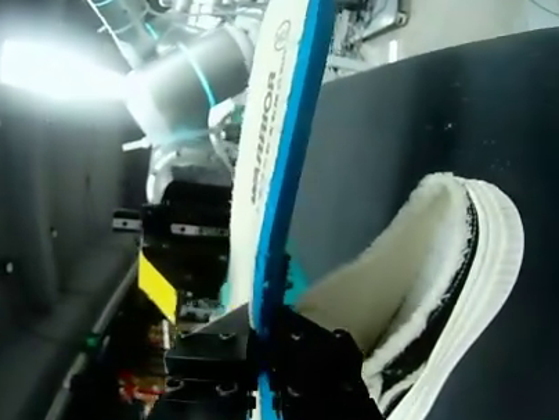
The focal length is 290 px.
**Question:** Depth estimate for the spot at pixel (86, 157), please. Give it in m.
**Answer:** 3.252 m.

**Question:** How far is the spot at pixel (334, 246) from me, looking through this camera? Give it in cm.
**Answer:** 43.2 cm.

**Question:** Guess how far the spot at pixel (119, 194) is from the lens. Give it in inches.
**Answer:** 177.9 in.

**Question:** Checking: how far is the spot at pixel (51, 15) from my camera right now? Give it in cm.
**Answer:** 163.2 cm.

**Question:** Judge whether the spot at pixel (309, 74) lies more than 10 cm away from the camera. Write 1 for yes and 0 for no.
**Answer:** 0

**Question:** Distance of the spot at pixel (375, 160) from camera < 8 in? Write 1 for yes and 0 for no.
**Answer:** 0

